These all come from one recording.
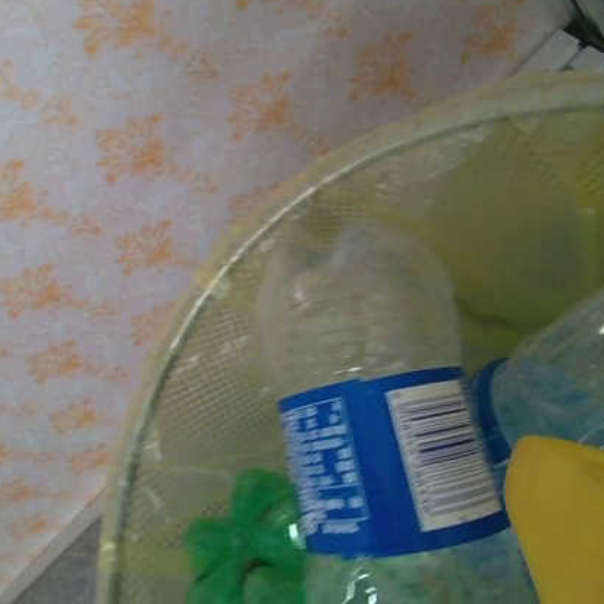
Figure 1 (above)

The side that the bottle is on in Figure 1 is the right.
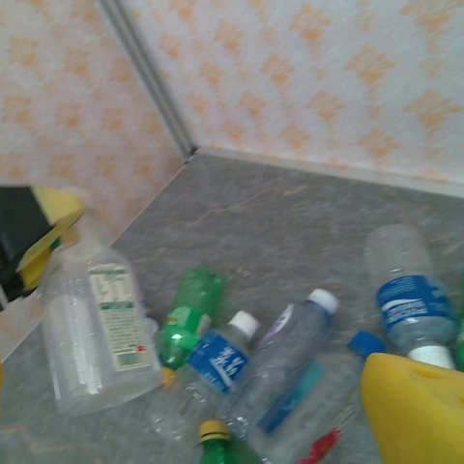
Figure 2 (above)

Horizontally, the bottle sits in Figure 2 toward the left.
